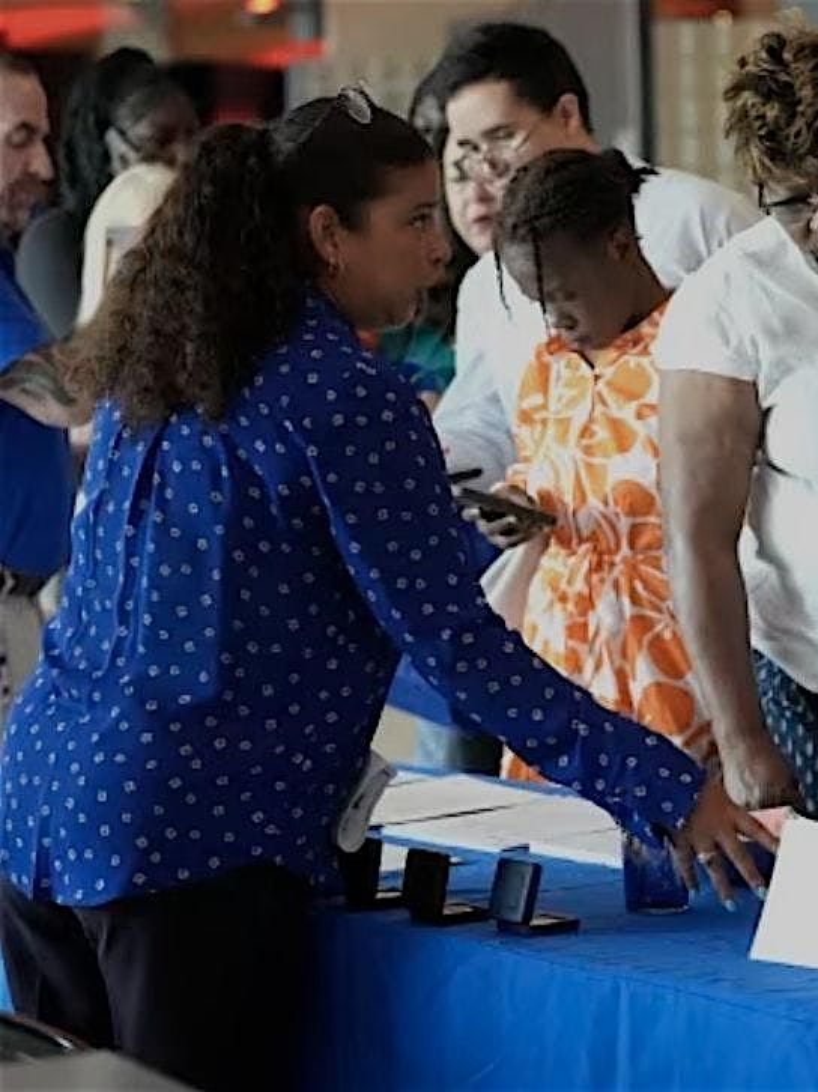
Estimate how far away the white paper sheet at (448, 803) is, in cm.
580.8
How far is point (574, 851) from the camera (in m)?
5.131
